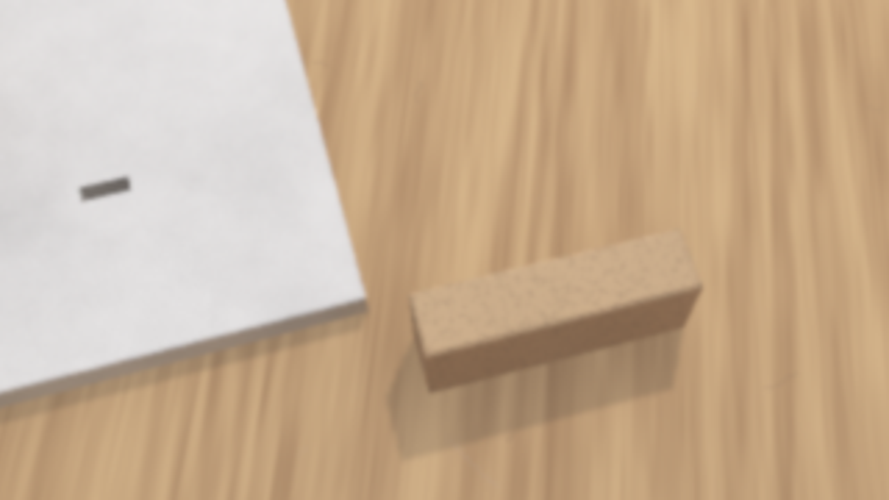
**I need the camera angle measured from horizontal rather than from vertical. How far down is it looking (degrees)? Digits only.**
64

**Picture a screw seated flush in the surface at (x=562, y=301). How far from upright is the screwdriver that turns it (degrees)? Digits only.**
1

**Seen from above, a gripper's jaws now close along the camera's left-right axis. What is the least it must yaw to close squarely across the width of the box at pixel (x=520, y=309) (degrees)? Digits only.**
78

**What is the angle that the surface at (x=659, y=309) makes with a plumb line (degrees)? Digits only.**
1

